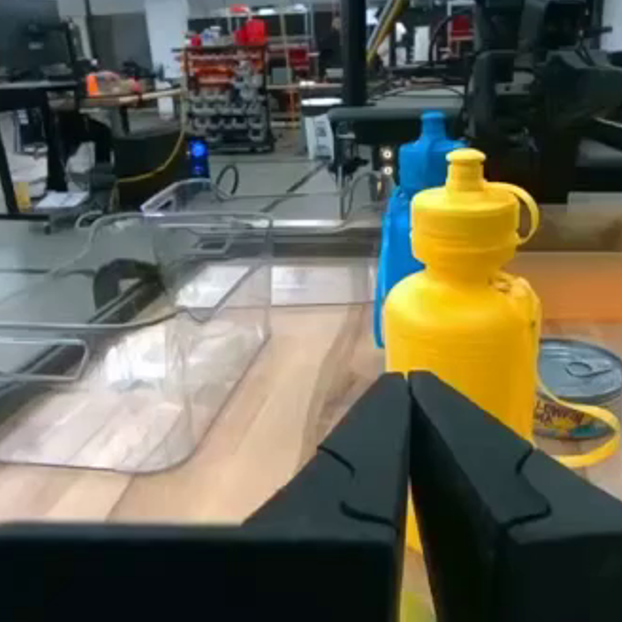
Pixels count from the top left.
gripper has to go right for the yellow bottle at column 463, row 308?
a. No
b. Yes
b.
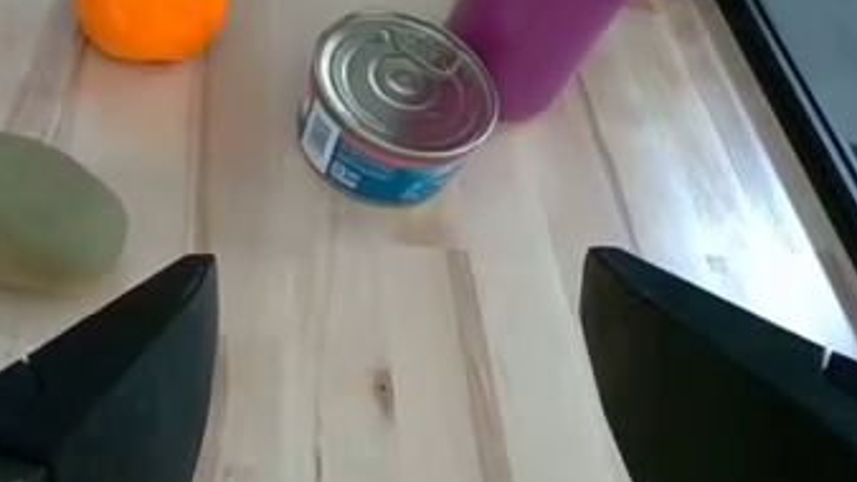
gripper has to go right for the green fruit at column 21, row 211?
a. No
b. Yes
a.
